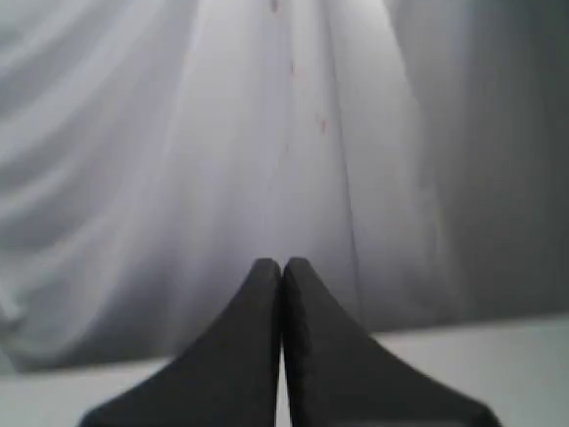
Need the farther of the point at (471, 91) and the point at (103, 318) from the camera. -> point at (103, 318)
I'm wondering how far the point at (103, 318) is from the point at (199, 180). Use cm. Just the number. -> 35.6
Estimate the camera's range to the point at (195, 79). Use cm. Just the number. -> 82.2
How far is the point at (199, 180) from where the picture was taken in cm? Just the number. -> 86.8
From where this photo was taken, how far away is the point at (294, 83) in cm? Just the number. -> 80.0
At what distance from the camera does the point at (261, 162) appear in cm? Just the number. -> 84.3
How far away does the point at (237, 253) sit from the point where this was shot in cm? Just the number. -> 89.9
